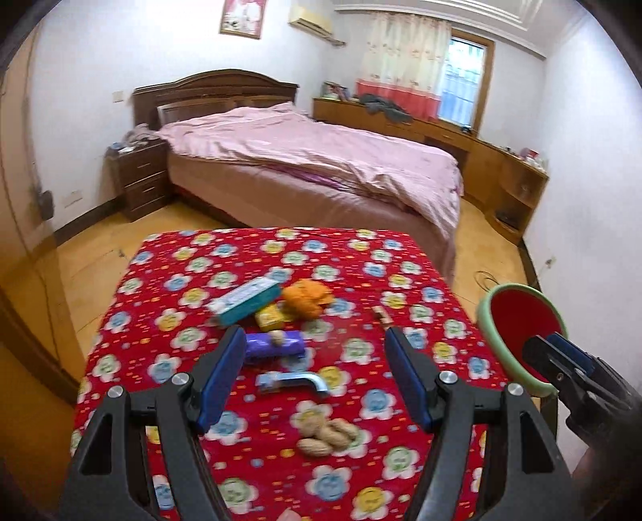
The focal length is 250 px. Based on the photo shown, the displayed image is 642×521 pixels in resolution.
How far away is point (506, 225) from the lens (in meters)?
2.003

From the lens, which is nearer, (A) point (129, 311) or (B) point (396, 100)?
(A) point (129, 311)

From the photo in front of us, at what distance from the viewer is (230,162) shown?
46.36 inches

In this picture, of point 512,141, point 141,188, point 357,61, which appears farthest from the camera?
point 357,61

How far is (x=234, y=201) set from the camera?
1259 millimetres

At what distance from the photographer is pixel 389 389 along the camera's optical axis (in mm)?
244

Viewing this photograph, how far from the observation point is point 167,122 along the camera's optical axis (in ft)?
4.822

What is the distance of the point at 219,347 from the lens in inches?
3.68

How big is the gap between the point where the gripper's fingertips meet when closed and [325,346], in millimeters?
165

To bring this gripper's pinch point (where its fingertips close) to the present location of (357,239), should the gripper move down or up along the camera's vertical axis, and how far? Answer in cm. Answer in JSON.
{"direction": "up", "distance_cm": 8.5}

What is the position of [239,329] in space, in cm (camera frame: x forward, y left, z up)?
(11.0, 3.7, -3.0)

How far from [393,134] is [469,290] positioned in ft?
7.742

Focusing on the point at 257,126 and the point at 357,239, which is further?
the point at 257,126

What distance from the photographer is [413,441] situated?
193mm

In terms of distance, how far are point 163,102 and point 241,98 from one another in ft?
2.839

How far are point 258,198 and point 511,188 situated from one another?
249.5 cm

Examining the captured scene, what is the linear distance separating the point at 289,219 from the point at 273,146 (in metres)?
0.474

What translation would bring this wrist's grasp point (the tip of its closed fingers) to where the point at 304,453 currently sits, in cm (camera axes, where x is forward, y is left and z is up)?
(4.9, 1.3, -13.9)

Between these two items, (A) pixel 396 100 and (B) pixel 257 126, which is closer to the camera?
(B) pixel 257 126

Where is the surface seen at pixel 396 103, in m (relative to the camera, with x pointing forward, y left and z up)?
(2.745, -1.078, 2.223)

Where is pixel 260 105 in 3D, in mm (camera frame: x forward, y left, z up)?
(2213, 627, 1729)

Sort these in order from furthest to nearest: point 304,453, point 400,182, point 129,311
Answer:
1. point 400,182
2. point 129,311
3. point 304,453

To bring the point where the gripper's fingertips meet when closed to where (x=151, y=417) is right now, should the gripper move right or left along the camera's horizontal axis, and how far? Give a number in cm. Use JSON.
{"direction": "left", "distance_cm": 5.5}

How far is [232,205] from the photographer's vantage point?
50.50 inches

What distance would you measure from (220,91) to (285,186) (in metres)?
1.699

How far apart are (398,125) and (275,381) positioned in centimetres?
327.7

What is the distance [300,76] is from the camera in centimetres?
258.7
